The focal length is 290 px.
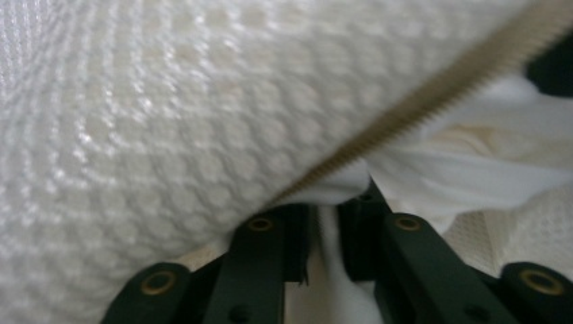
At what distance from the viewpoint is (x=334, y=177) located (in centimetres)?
7.9

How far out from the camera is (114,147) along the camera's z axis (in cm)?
6.7

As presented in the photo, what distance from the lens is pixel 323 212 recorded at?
0.085 m

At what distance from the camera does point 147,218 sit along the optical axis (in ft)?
0.224

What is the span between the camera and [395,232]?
0.221 feet

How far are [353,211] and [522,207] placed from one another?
0.095 meters

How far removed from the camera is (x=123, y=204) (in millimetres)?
67

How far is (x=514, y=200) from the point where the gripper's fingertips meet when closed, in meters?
0.087

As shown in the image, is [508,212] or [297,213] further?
[508,212]

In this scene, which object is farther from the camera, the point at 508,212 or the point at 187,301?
the point at 508,212

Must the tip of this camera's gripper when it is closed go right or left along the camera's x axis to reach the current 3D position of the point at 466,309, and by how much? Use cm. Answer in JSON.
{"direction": "right", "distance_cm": 2.0}

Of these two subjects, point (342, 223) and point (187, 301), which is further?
point (342, 223)

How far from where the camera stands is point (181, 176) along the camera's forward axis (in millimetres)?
67

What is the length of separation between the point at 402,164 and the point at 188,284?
9.5 centimetres

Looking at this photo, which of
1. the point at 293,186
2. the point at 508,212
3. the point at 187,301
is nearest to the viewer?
the point at 187,301

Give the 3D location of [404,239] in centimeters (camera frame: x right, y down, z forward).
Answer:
(2.7, 1.8, 6.5)

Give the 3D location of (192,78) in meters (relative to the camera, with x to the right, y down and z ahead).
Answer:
(-0.021, -0.019, 0.066)

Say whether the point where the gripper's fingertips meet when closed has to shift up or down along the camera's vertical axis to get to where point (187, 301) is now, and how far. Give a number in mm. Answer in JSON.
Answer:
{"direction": "down", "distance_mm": 20}

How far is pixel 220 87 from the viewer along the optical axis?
0.216 feet

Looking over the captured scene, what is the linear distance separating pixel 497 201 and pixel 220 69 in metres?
0.125

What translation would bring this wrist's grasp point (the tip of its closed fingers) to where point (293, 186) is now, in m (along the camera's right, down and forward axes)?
(-0.008, 0.000, -0.036)

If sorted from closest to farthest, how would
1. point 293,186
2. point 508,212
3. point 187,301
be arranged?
1. point 187,301
2. point 293,186
3. point 508,212

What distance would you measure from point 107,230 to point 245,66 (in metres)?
0.050

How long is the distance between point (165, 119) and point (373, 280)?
0.067 metres

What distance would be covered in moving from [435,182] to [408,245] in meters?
0.066

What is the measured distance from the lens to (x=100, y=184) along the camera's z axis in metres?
0.067

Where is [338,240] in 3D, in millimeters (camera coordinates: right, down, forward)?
(15, 22, 82)
